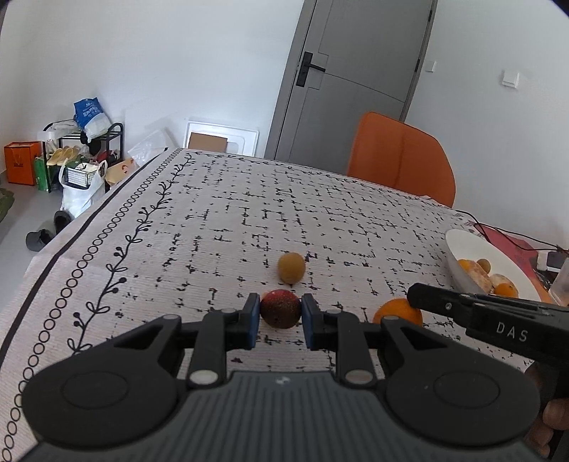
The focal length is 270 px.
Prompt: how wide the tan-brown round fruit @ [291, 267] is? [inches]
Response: 1.0 inches

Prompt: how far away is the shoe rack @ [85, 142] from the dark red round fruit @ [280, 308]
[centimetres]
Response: 185.3 centimetres

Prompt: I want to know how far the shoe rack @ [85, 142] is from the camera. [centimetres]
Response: 129.6 centimetres

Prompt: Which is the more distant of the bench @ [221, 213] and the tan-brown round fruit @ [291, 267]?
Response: the bench

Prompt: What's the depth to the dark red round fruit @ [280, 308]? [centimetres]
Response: 13.4 centimetres

